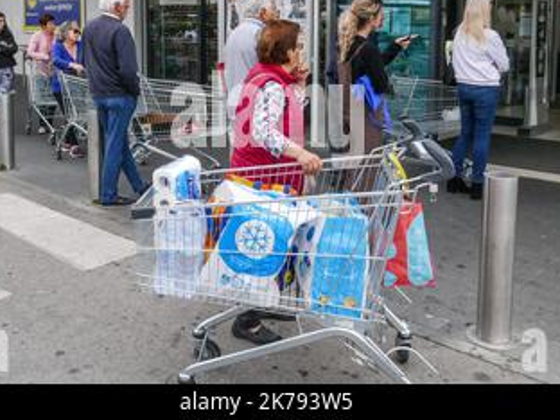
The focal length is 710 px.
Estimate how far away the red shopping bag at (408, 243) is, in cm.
324.2
